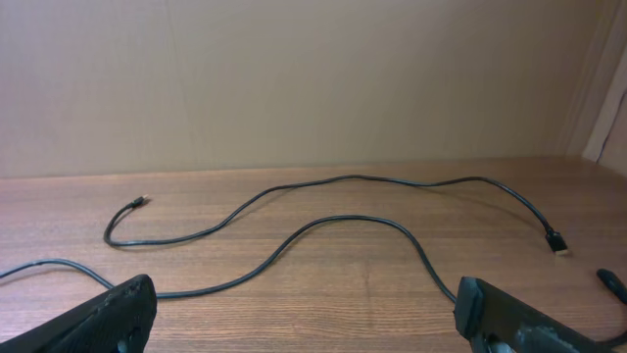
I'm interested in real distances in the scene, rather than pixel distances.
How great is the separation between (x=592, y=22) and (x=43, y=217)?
95.5cm

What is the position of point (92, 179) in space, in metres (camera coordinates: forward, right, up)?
(0.622, -0.429, -0.008)

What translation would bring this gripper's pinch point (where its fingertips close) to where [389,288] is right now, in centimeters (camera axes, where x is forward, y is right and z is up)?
(24.2, 8.5, -8.5)

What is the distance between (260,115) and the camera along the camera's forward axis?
0.595 meters

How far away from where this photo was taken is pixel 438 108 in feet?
1.942

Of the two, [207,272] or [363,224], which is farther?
[363,224]

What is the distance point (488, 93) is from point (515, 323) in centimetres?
61.1

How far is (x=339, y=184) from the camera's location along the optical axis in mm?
558

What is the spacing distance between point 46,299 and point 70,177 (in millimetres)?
376

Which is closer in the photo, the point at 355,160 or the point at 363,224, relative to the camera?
the point at 363,224

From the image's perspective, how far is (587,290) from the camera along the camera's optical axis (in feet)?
1.055

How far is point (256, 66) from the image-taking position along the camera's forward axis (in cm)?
55.7

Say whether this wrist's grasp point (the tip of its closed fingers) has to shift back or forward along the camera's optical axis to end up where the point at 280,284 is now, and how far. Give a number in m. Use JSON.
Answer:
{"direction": "forward", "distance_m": 0.255}

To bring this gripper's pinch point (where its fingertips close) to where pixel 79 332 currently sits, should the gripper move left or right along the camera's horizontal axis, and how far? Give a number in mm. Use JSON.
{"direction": "left", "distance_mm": 47}

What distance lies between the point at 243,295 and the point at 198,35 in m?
0.431

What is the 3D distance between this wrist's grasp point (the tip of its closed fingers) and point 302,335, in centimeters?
22.5

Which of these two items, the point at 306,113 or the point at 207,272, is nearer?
the point at 207,272

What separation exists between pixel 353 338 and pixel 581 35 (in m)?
0.626

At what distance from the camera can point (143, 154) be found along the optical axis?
628 millimetres

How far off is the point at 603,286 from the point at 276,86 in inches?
20.43

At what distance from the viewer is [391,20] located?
20.71 inches

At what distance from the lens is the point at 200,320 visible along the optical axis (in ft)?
1.021

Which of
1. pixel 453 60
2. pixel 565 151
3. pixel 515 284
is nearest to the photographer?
pixel 515 284

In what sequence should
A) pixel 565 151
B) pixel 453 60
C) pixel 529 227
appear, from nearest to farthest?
pixel 529 227 < pixel 453 60 < pixel 565 151

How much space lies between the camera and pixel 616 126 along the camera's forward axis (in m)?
0.561

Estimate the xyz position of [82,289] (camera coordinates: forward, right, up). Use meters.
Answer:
(0.354, -0.256, -0.128)

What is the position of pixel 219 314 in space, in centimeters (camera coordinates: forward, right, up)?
(31.6, -9.0, -13.8)
